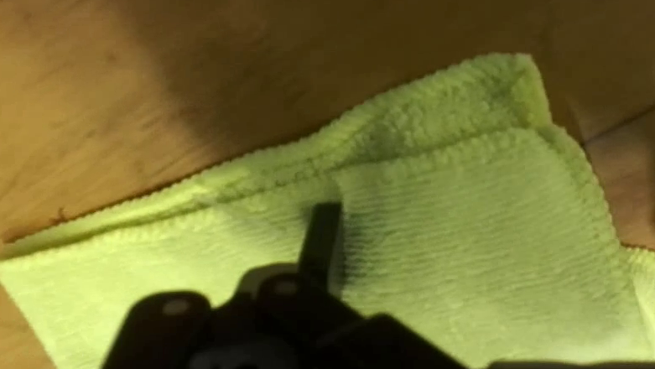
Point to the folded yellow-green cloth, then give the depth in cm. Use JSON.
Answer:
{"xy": [475, 238], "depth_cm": 15.6}

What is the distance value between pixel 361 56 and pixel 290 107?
2.2 centimetres

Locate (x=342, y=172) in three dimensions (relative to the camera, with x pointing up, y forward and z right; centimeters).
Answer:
(0.3, 15.6, 0.4)

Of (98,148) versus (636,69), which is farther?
(98,148)

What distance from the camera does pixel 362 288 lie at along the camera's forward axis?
6.65 inches

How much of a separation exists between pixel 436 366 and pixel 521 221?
0.07 meters

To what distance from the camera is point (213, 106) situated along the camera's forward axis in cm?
15.5

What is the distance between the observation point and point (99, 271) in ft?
0.60

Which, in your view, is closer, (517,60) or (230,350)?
(230,350)

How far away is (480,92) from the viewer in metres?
0.14

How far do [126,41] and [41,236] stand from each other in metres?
0.07

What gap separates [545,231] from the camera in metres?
0.15

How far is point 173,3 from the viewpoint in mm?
142

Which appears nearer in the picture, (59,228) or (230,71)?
(230,71)

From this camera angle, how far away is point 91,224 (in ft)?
0.58

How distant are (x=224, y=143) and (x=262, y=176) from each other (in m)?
0.01

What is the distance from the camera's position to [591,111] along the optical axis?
0.15m

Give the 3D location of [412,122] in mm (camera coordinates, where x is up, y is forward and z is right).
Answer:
(15, 149, 21)
